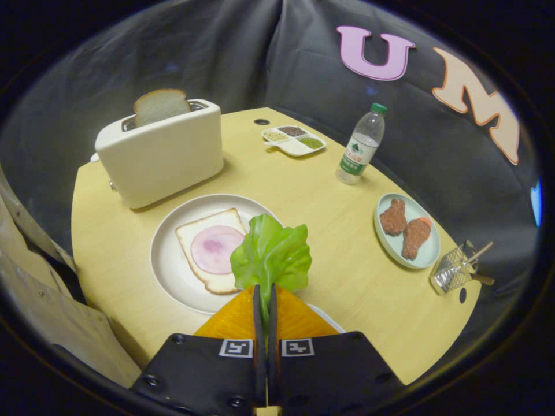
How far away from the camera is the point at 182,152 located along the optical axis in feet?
0.900

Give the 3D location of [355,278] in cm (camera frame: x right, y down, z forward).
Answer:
(13.6, 13.7, 28.8)

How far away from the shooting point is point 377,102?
0.452 meters

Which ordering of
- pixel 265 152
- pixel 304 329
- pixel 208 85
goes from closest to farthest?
pixel 304 329 → pixel 265 152 → pixel 208 85

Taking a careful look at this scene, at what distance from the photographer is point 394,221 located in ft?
1.156

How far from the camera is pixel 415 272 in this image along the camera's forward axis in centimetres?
29.9

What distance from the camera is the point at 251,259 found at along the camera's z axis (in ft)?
0.496

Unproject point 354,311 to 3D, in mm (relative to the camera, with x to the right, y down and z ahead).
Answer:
(128, 191, 248)

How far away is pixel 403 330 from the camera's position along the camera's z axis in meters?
0.216

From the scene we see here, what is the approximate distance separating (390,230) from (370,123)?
0.812ft

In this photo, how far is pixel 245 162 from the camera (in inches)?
17.31

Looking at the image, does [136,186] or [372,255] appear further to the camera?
[372,255]

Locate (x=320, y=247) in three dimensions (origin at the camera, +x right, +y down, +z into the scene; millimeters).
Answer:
(76, 79, 320)

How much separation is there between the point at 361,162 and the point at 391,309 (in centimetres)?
34.6

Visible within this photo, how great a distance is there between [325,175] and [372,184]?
0.443ft

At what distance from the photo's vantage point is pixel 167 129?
8.60 inches

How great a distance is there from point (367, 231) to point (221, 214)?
0.930 ft

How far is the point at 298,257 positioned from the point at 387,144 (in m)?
0.580

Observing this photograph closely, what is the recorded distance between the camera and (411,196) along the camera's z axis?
0.537 metres

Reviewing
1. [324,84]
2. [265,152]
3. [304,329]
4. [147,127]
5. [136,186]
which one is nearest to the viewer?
[304,329]

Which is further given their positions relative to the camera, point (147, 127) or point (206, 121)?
point (206, 121)

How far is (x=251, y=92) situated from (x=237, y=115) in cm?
26.2

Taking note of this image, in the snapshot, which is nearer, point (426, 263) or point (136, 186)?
point (136, 186)
